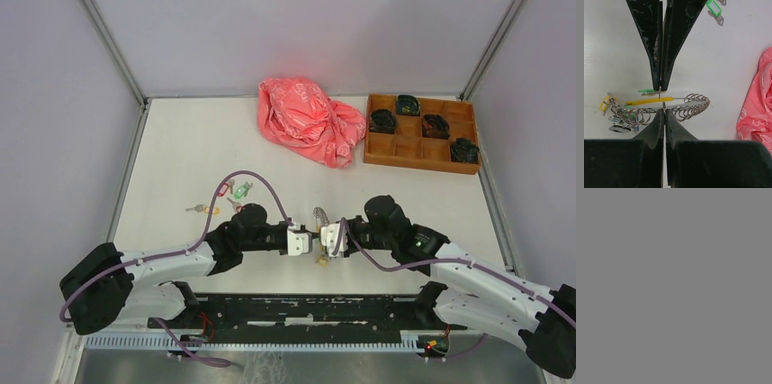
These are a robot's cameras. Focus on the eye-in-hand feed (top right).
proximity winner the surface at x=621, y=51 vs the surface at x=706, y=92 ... the surface at x=621, y=51
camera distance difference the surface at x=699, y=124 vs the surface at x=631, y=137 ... 8.0 centimetres
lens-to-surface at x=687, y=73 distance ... 32.0 centimetres
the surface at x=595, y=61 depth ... 22.7 centimetres
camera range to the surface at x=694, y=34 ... 33.6 centimetres
